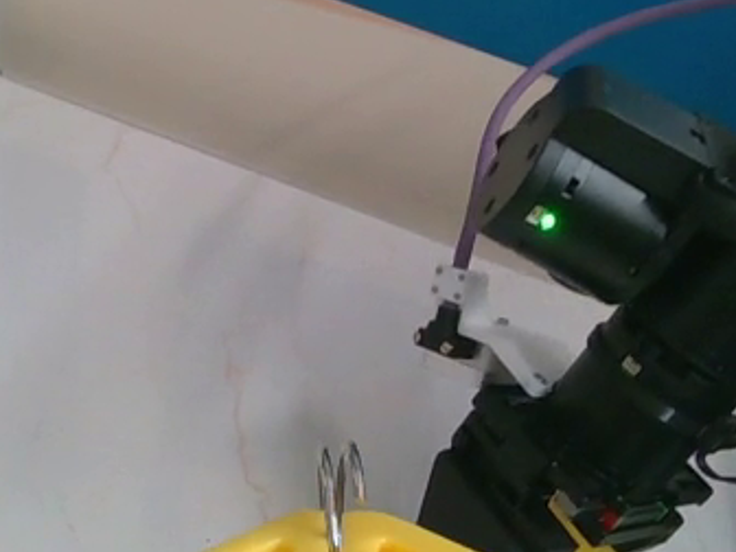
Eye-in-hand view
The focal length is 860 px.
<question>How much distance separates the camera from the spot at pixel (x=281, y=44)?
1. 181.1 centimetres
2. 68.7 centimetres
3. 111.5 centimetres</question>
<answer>2</answer>
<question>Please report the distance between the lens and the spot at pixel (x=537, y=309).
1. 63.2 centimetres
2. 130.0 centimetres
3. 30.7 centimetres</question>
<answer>1</answer>
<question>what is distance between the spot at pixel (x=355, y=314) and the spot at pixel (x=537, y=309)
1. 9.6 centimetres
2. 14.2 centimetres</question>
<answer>2</answer>
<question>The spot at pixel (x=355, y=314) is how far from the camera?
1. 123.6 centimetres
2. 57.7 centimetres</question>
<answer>2</answer>
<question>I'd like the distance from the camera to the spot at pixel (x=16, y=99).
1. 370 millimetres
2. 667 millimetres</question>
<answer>2</answer>
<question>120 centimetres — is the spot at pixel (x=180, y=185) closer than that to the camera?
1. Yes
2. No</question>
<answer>1</answer>
